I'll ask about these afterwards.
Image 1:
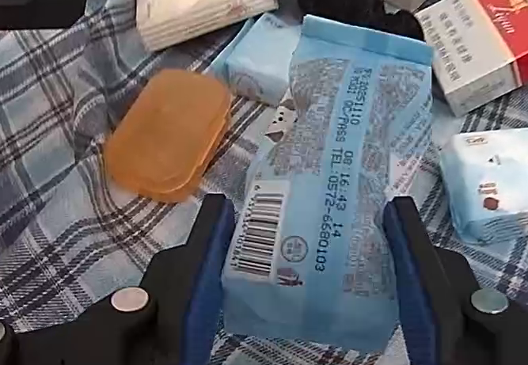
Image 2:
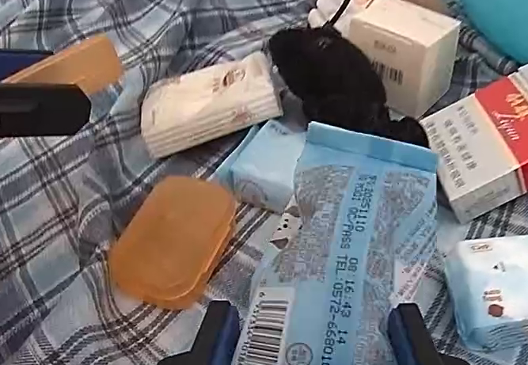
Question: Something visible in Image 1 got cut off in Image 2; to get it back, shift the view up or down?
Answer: down

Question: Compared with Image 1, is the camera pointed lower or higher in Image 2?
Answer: higher

